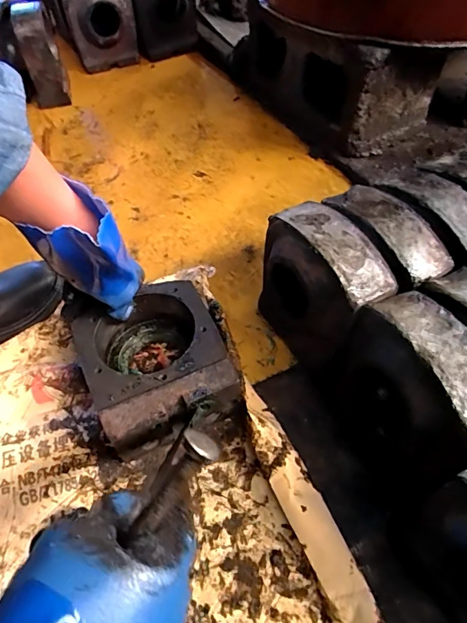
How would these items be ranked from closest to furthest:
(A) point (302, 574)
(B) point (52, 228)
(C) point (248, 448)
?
(B) point (52, 228) < (A) point (302, 574) < (C) point (248, 448)

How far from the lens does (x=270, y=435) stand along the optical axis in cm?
45.0

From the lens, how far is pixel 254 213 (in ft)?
2.405

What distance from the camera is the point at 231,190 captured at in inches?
30.15

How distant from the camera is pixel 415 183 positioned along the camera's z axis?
0.494 metres

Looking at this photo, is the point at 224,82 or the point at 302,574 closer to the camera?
the point at 302,574

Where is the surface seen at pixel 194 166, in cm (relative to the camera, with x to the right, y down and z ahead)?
(-7.5, -28.1, 81.9)

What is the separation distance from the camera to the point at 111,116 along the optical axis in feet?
3.088

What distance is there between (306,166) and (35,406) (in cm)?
61.7

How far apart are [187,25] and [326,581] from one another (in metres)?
1.259

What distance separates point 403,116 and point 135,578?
80.7 cm

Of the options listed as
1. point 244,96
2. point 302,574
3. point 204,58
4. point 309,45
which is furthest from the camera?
point 204,58

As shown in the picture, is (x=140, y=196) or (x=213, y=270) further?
(x=140, y=196)

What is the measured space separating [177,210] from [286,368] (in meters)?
0.357

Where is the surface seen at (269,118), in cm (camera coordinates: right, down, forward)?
(7.6, -40.6, 89.1)

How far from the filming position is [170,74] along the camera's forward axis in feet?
3.509

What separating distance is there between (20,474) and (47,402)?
83 millimetres

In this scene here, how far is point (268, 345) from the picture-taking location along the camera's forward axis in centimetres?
56.8

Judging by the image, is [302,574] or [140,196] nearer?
[302,574]

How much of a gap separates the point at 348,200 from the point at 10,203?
340 mm

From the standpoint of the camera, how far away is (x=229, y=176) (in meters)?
0.789

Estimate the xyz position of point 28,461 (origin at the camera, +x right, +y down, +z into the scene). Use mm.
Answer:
(-222, 162, 458)

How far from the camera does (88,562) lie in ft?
0.621
